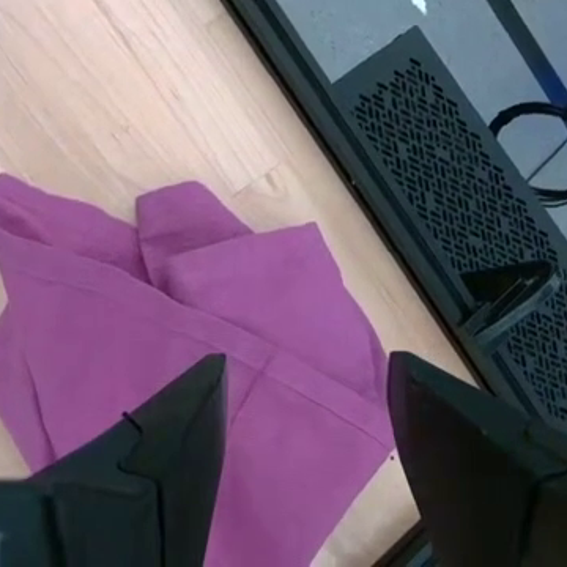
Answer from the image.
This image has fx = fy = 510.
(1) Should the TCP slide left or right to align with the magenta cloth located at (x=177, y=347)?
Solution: Left.
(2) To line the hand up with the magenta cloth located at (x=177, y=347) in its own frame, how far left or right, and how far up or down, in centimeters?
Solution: 5.0 cm left, 5.9 cm down.
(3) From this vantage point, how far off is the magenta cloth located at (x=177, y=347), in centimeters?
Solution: 24.8 cm.
